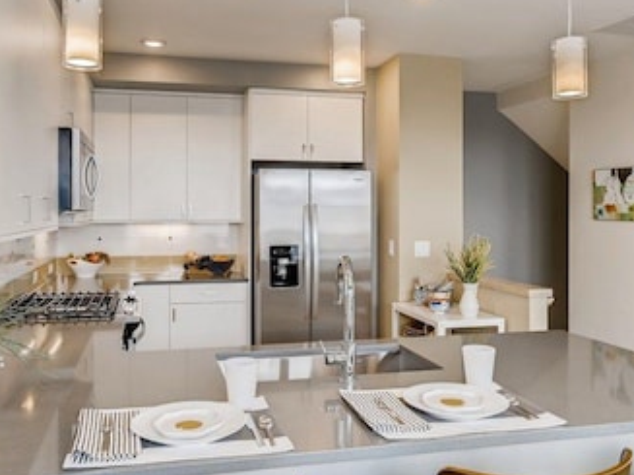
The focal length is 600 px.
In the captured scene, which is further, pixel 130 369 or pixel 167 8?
pixel 167 8

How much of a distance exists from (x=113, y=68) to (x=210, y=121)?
34.1 inches

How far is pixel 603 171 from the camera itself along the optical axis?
175 inches

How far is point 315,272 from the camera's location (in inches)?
173

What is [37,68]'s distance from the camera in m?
2.20

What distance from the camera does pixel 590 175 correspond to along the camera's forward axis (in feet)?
15.1

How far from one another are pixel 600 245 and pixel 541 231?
5.25ft

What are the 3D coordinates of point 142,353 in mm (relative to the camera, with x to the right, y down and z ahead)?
(-633, 417, 2163)

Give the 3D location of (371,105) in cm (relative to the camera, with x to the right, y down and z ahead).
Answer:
(43, -107, 483)

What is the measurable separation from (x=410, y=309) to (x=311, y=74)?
1.92 meters

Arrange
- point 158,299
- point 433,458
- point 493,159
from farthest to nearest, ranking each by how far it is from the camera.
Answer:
point 493,159 > point 158,299 > point 433,458

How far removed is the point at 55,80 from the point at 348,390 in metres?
1.92

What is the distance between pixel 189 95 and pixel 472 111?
276 centimetres

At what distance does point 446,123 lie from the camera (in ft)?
14.5

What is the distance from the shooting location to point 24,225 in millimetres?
2050

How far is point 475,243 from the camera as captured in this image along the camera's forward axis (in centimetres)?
396

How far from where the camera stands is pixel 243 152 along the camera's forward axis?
479 cm

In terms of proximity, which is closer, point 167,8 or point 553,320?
point 167,8

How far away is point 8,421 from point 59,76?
71.9 inches

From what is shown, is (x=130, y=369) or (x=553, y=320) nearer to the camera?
(x=130, y=369)

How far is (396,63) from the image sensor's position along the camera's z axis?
4.34 meters

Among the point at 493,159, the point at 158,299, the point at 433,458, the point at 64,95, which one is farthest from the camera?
the point at 493,159

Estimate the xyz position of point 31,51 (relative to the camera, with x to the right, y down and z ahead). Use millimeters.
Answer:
(-1021, -667, 2084)
